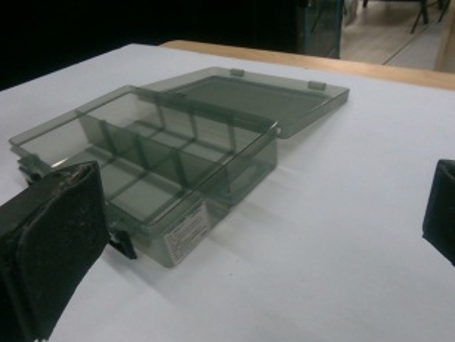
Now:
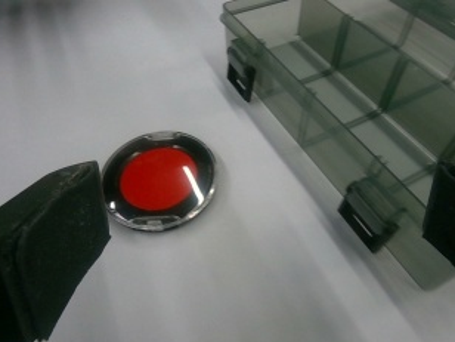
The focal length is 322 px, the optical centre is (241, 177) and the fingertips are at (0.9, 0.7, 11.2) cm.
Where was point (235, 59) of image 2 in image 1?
[24, 172]
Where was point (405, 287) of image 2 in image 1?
[158, 272]
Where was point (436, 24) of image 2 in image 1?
[171, 106]
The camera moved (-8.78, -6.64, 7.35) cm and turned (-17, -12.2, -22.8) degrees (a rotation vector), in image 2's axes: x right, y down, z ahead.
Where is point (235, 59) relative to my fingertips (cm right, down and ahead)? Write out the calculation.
In image 1: (24, 172)
Lens distortion: small
Corrected for the turn = (24, 172) rotated by (17, 12.2, 22.8) degrees = (134, 11)
Disparity in x = 134 − 235 = -101 px
Pixels from centre = 134 − 241 = -107 px
Depth = (focal length × move right − pixels from centre × move ahead) ÷ disparity = (322 × (-8.78) − (-107) × 7.35) ÷ (-101) = (-2827.16 − (-786.45)) ÷ (-101) = -2040.71 ÷ (-101) = 20.2 cm
Right of the camera = (x − centre x) × depth ÷ focal length = (235 − 241) × 20.2 ÷ 322 = -0.4 cm
Down from the camera = (y − centre y) × depth ÷ focal length = (59 − 177) × 20.2 ÷ 322 = -7.4 cm
Offset = (right, down, depth) − fingertips = (-0.4, -7.4, 20.2) − (0.9, 0.7, 11.2) = (-1.3, -8.1, 9.0) cm
If I closed now, would that point be between the fingertips? no
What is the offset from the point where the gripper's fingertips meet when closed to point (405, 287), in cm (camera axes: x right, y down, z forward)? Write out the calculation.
In image 1: (158, 272)
Lens distortion: small
Corrected for the turn = (158, 272) rotated by (17, 12.2, 22.8) degrees = (219, 151)
Disparity in x = 219 − 405 = -186 px
Pixels from centre = 219 − 241 = -22 px
Depth = (focal length × move right − pixels from centre × move ahead) ÷ disparity = (322 × (-8.78) − (-22) × 7.35) ÷ (-186) = (-2827.16 − (-161.7)) ÷ (-186) = -2665.46 ÷ (-186) = 14.3 cm
Right of the camera = (x − centre x) × depth ÷ focal length = (405 − 241) × 14.3 ÷ 322 = 7.3 cm
Down from the camera = (y − centre y) × depth ÷ focal length = (287 − 177) × 14.3 ÷ 322 = 4.9 cm
Offset = (right, down, depth) − fingertips = (7.3, 4.9, 14.3) − (0.9, 0.7, 11.2) = (6.4, 4.2, 3.1) cm
If I closed now, would that point be between the fingertips? no
